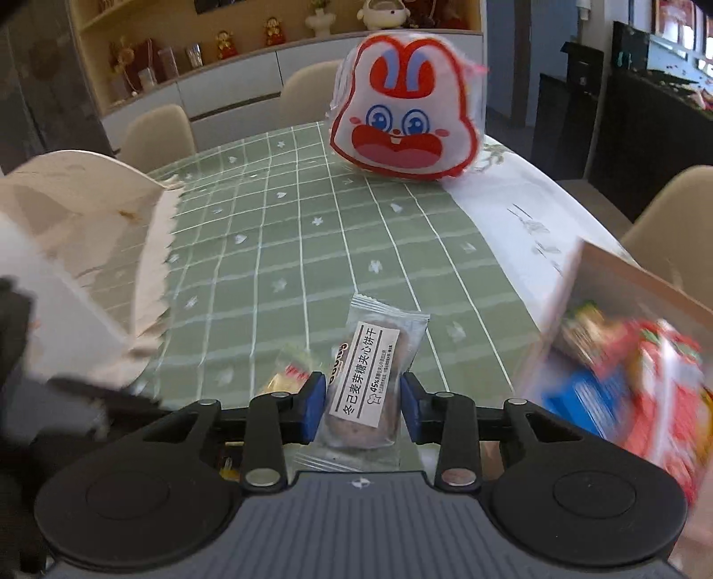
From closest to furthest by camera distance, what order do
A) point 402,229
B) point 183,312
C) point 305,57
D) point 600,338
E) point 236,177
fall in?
point 600,338 → point 183,312 → point 402,229 → point 236,177 → point 305,57

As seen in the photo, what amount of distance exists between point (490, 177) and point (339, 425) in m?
0.43

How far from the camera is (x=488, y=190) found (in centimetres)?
41.1

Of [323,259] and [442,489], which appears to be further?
[323,259]

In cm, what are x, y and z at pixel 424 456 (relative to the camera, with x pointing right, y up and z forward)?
(4.3, -10.5, 20.5)

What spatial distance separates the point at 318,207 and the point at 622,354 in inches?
14.91

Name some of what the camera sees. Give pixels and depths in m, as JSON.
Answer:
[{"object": "green checked cloth", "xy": [276, 249], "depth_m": 0.370}, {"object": "wrapped biscuit", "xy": [363, 382], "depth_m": 0.126}, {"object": "figurine-lined shelf", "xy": [250, 40], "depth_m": 1.074}]

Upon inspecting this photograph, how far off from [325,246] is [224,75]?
115.9 centimetres

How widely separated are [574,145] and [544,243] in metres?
2.12

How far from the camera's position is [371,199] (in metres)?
0.42

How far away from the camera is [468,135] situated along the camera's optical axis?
0.37m

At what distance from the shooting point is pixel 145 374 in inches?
10.57

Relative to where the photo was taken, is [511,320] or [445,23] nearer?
[511,320]

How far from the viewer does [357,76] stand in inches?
14.29

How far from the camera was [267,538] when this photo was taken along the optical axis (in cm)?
4.0

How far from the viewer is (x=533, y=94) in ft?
7.21

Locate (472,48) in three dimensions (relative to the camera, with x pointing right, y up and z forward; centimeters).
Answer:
(46.3, 105.0, 102.3)

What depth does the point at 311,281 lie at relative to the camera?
33.0cm
